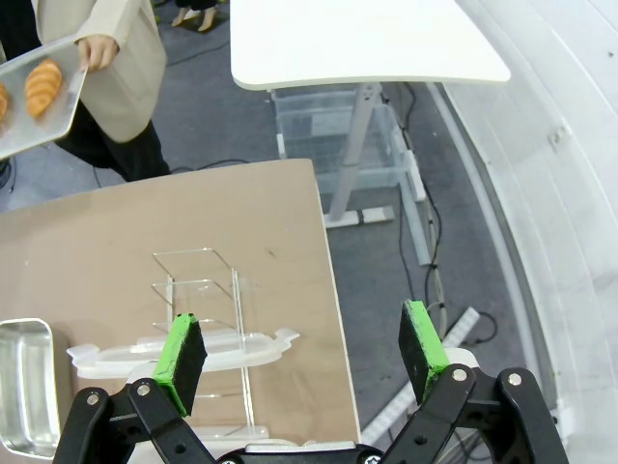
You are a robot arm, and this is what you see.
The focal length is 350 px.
Which one is more distant from the lens: the spot at <604, 276> or the spot at <463, 252>?
the spot at <463, 252>
Can you tell if the spot at <386, 318> is more than 0.6 metres away from the camera?
yes
Where along the depth axis is the spot at <412, 102>, counting from the camera, in metres?
2.16 metres
